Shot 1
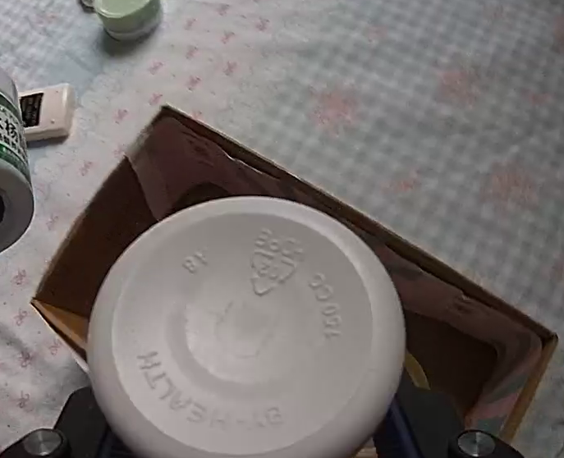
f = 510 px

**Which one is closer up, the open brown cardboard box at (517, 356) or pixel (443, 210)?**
the open brown cardboard box at (517, 356)

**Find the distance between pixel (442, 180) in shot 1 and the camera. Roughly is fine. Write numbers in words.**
forty-one centimetres

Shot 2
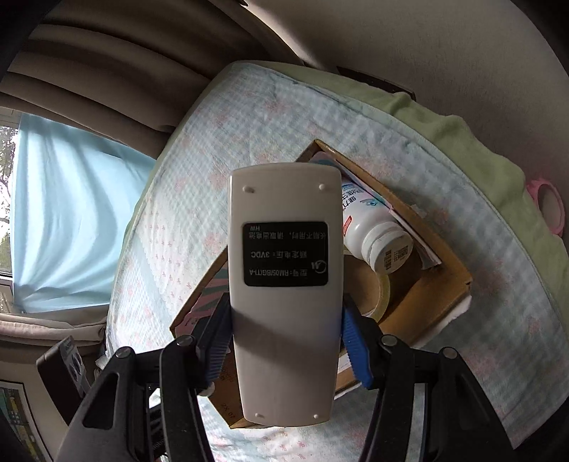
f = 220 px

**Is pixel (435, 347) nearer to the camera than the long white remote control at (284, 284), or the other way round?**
the long white remote control at (284, 284)

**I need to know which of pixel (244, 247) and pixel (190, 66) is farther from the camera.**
pixel (190, 66)

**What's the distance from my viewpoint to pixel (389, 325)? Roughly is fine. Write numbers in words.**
seventeen centimetres

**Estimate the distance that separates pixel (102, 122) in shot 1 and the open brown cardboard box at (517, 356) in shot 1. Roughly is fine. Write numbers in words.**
forty-two centimetres

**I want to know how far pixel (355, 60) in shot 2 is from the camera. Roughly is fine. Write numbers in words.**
thirty-nine centimetres

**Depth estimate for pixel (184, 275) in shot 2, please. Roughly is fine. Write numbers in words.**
forty-one centimetres

